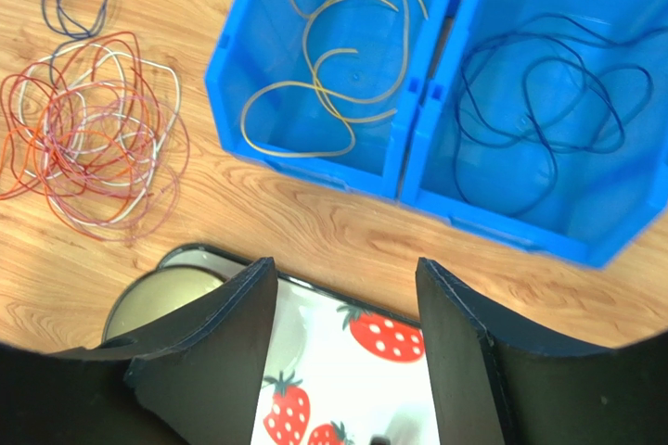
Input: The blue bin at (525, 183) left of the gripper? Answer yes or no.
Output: No
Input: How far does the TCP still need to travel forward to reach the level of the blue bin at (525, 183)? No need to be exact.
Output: 16 cm ahead.
